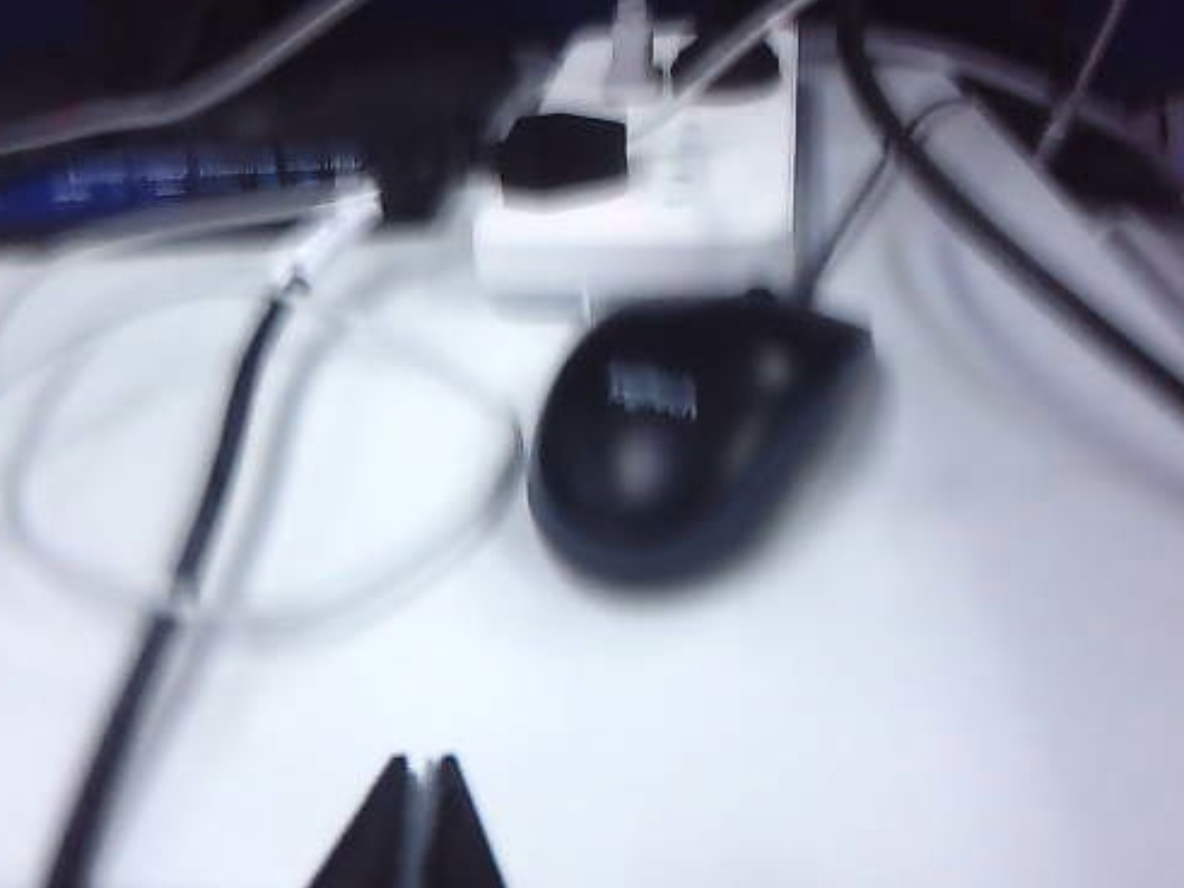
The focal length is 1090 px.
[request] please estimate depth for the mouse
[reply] ~22.2 cm
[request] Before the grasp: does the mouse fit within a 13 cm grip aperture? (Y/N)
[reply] Y
